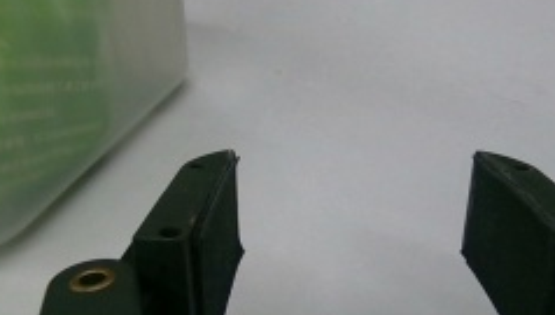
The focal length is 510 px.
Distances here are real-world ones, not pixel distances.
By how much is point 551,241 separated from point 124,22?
0.504ft

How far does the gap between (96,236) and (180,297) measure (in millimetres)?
106

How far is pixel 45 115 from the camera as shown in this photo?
0.159m

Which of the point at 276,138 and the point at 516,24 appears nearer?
the point at 276,138

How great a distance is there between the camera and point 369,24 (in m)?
0.270

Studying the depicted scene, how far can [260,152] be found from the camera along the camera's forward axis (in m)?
0.195

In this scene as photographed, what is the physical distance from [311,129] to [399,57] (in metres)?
0.069

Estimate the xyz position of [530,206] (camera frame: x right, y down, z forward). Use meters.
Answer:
(0.041, 0.008, 0.079)

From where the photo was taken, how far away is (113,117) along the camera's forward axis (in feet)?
0.622

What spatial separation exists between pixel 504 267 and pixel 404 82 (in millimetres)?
149

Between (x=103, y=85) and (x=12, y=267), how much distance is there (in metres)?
0.066

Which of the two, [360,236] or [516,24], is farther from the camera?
[516,24]

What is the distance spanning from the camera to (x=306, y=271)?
151 mm

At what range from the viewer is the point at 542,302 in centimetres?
7.5

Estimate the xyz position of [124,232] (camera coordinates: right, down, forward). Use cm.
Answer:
(-5.0, 2.5, 16.9)

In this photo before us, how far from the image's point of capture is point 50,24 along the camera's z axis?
0.151 m

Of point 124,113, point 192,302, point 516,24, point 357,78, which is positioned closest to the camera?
point 192,302

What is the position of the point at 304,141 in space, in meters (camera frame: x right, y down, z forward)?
(0.011, -0.006, 0.198)

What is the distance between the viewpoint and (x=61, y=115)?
166 millimetres

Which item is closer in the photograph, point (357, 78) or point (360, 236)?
point (360, 236)

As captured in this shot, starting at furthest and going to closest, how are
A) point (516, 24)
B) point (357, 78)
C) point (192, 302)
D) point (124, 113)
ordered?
point (516, 24), point (357, 78), point (124, 113), point (192, 302)

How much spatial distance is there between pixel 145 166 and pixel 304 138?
0.061 meters

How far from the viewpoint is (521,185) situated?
0.085m
